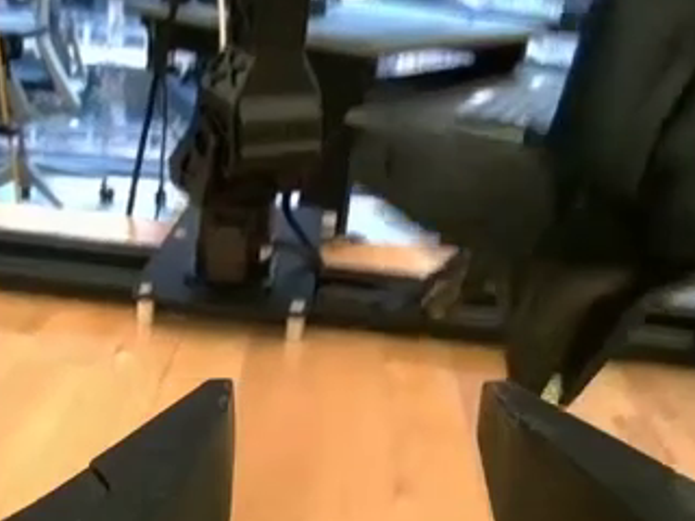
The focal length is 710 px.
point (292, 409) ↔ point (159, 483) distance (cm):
35.8
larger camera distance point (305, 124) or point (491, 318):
point (491, 318)
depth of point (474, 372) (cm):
50.2
